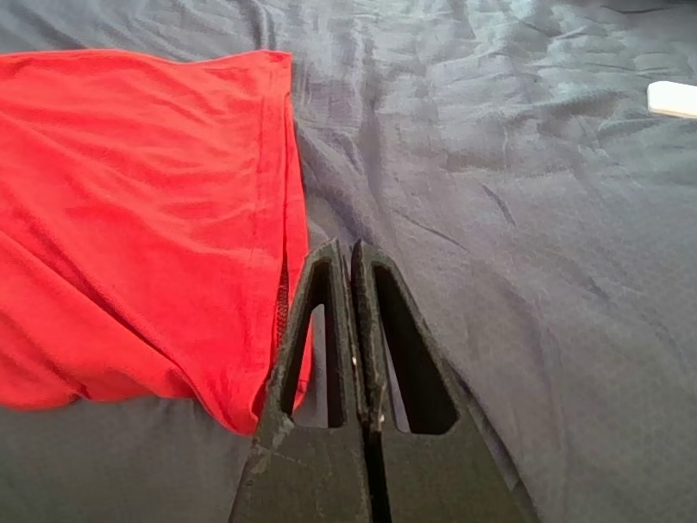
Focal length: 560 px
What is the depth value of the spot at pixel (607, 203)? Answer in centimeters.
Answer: 40.0 cm.
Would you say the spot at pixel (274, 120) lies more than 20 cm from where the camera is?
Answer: Yes.
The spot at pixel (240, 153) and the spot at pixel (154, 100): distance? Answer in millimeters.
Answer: 114 mm.
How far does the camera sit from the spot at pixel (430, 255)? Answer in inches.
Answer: 13.6 in.
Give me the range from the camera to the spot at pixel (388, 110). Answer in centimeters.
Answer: 48.9 cm.
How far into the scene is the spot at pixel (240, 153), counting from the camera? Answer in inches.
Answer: 16.0 in.
